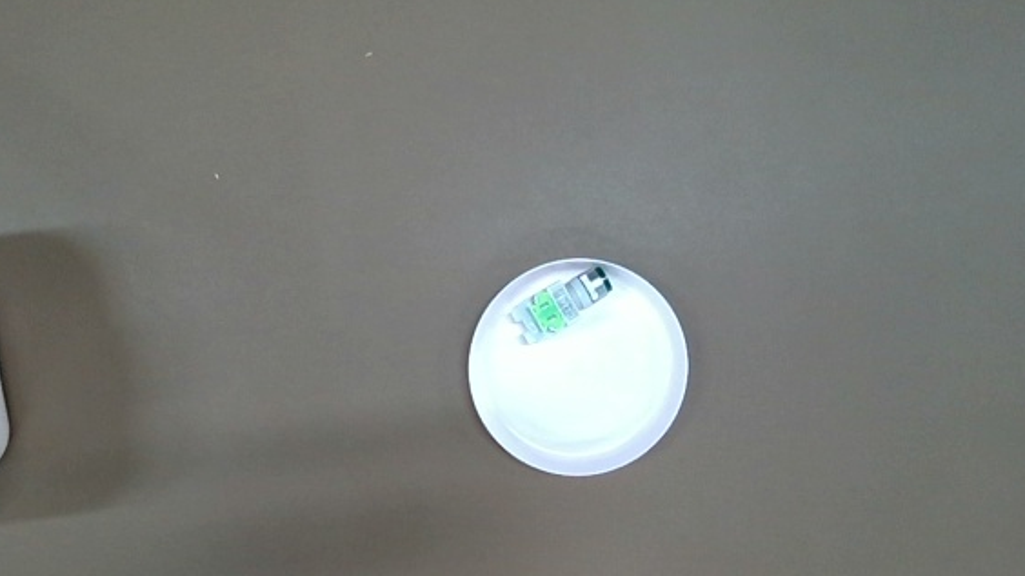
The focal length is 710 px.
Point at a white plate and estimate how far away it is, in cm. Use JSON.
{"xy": [582, 400], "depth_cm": 61.1}
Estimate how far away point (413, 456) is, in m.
0.626
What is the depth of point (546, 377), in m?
0.611
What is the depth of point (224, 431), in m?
0.632
